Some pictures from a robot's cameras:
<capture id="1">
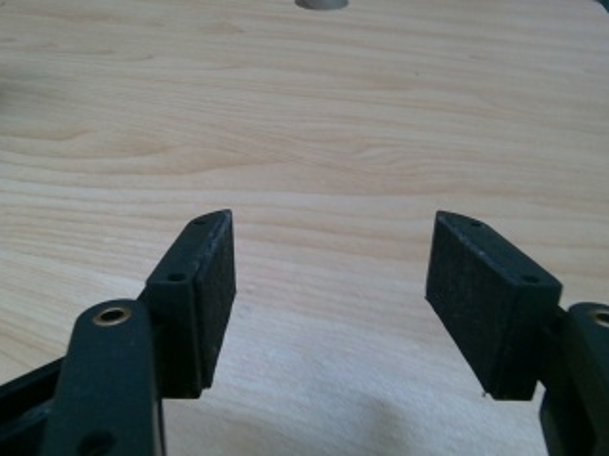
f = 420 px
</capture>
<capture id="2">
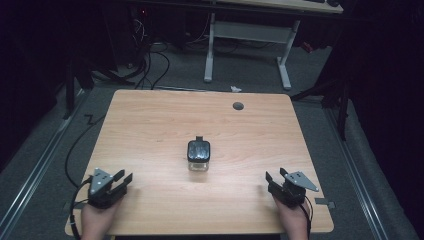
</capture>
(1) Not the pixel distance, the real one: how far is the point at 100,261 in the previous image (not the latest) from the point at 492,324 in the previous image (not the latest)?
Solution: about 15.0 cm
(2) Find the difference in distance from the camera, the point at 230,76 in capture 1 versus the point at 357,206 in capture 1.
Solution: about 8.2 cm
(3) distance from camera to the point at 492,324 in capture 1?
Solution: about 7.6 cm
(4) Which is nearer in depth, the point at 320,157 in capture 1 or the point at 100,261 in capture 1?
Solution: the point at 100,261 in capture 1
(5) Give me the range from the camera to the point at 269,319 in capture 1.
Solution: about 15.3 cm
